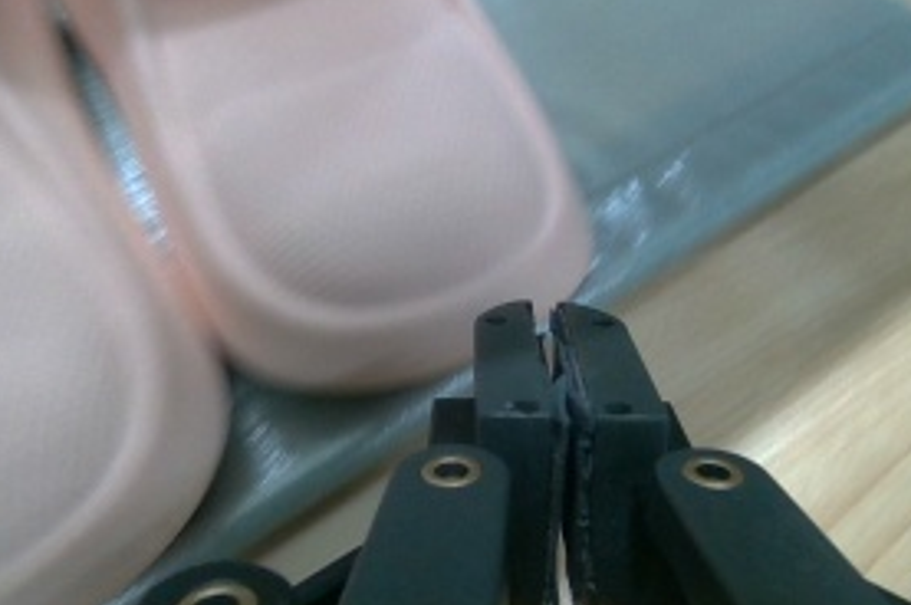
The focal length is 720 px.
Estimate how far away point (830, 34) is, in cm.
22.3
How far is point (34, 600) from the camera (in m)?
0.111
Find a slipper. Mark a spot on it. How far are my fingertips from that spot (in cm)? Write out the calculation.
Where the fingertips would meet: at (528, 344), depth: about 10.8 cm
Slipper: at (366, 195), depth: about 14.4 cm
Ahead = object depth - fingertip depth = 14.4 - 10.8 = 3.6 cm
Right of the fingertips: about -3.1 cm
Down from the fingertips: about -3.2 cm
Distance = sqrt(ahead^2 + right^2 + down^2) = sqrt(3.6^2 + (-3.1)^2 + (-3.2)^2) = 5.7 cm
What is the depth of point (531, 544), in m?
0.079
